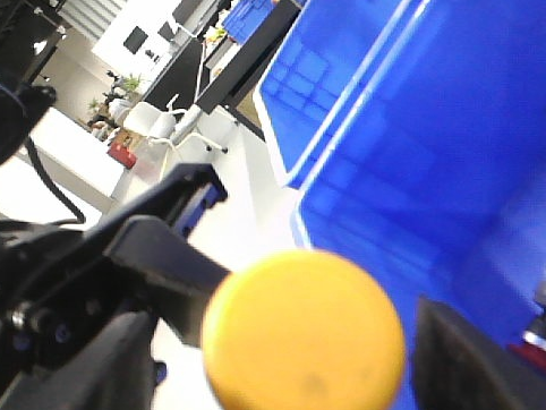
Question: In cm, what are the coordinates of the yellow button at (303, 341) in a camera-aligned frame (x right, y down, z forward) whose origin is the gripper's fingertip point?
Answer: (0.3, -0.5, -1.5)

